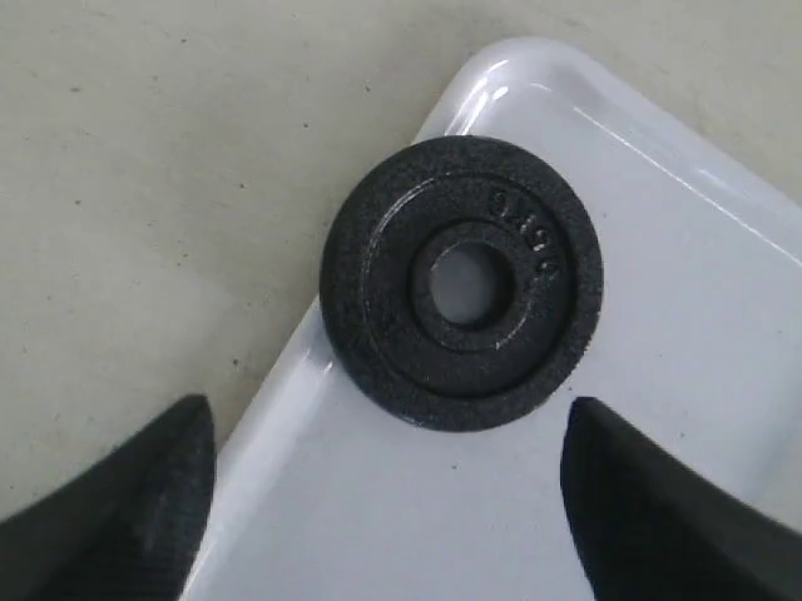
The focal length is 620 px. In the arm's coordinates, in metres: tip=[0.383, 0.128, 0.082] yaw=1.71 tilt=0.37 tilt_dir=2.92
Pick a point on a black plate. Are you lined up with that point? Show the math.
Black plate: pixel (463, 283)
Where the gripper would land: (365, 380)
Offset right in the image ~ 0.031 m
Offset up in the image ~ 0.028 m
Image right, in the arm's axes = (cos(yaw), sin(yaw)) = (cos(1.71), sin(1.71)) = (-0.139, 0.990)
Image up, in the arm's axes = (-sin(yaw), cos(yaw)) = (-0.990, -0.139)
Move = offset right * image right + offset up * image up = 0.031 * (-0.139, 0.990) + 0.028 * (-0.990, -0.139) = (-0.032, 0.027) m
New position = tip + move = (0.383, 0.128) + (-0.032, 0.027) = (0.351, 0.155) m
Length of the move = sqrt((-0.032)**2 + 0.027**2) = 0.042 m
Lined up (within 0.02 m)? 0.042 >= 0.02, so no
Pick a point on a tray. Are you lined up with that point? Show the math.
Tray: pixel (702, 438)
Where the gripper would land: (365, 380)
Offset right in the image ~ 0.123 m
Offset up in the image ~ -0.025 m
Image right, in the arm's axes = (cos(yaw), sin(yaw)) = (cos(1.71), sin(1.71)) = (-0.139, 0.990)
Image up, in the arm's axes = (-sin(yaw), cos(yaw)) = (-0.990, -0.139)
Move = offset right * image right + offset up * image up = 0.123 * (-0.139, 0.990) + (-0.025) * (-0.990, -0.139) = (0.008, 0.125) m
New position = tip + move = (0.383, 0.128) + (0.008, 0.125) = (0.391, 0.253) m
Length of the move = sqrt(0.008**2 + 0.125**2) = 0.125 m
Lined up (within 0.02 m)? 0.125 >= 0.02, so no
